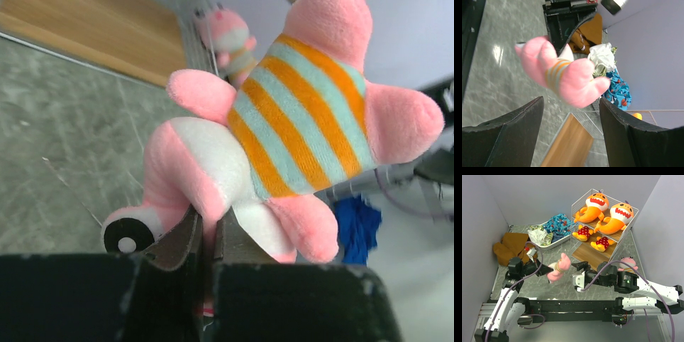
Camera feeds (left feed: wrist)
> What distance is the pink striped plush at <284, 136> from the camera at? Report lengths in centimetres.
13
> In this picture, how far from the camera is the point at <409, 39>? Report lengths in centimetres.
63
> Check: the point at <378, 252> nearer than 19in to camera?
nope
